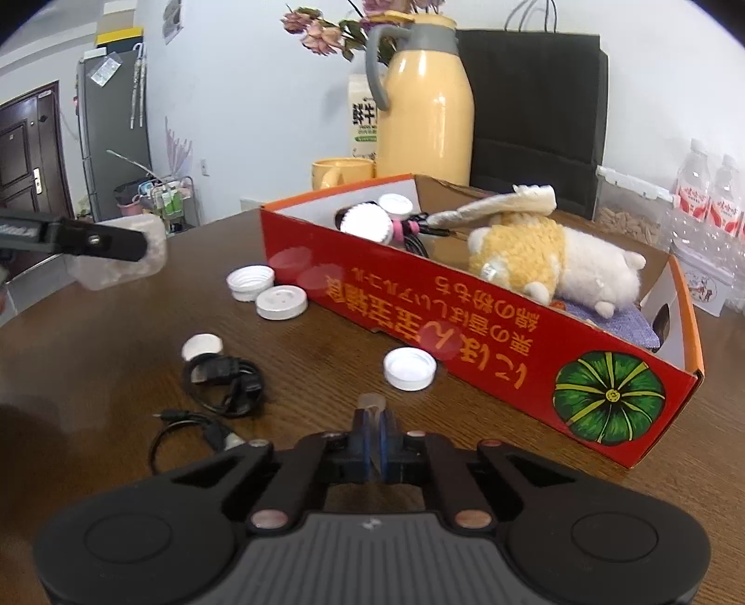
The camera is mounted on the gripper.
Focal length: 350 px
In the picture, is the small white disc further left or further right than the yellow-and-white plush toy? Left.
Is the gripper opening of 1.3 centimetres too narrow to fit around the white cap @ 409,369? Yep.
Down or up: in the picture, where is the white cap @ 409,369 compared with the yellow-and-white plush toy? Down.
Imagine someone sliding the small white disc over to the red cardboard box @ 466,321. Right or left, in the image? Right.
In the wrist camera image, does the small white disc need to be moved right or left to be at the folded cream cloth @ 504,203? Right.
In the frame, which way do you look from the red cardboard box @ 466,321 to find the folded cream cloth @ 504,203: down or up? Up.
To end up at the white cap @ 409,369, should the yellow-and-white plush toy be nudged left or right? Left.
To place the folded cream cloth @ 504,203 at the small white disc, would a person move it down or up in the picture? Down.
